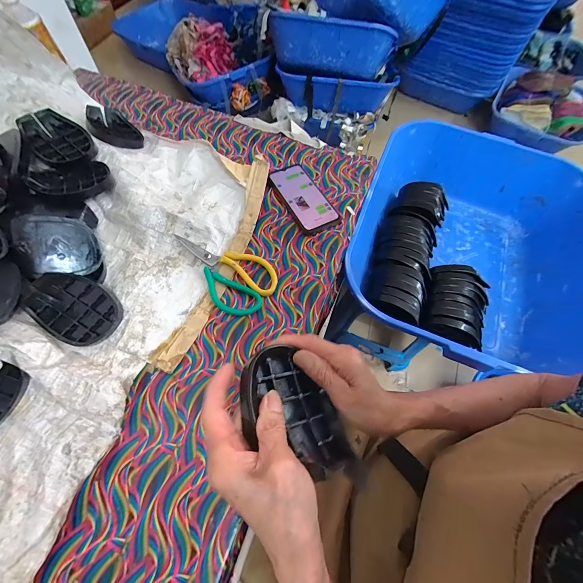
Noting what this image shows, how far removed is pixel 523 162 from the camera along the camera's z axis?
82.0 cm

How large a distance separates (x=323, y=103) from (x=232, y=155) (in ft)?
3.950

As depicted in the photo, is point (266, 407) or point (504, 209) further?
point (504, 209)

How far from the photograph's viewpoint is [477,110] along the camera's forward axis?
2.069m

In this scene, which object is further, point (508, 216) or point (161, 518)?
point (508, 216)

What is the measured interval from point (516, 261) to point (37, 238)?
3.413 ft

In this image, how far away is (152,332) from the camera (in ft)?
1.405

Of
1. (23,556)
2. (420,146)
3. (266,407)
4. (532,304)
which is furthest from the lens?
(420,146)

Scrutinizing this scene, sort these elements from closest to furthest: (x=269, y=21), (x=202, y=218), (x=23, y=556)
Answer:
(x=23, y=556) → (x=202, y=218) → (x=269, y=21)

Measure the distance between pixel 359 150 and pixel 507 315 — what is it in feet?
4.519

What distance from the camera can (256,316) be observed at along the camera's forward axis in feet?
1.461

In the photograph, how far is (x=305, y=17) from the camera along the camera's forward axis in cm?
137.1

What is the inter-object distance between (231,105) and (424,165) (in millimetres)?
1277

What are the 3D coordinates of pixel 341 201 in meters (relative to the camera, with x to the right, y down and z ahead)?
(0.097, -0.174, 0.567)

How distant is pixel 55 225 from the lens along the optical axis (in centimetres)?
42.0

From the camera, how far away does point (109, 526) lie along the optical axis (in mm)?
330

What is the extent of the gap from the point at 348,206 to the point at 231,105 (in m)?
1.475

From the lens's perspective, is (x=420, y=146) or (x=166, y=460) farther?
(x=420, y=146)

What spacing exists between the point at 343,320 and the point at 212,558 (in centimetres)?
76.6

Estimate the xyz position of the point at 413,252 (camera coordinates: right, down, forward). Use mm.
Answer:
(284, -91, 683)

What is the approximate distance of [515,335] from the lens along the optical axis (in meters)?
0.700

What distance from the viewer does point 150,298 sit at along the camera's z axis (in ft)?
1.471

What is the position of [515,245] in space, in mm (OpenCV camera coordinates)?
(641, -132, 838)
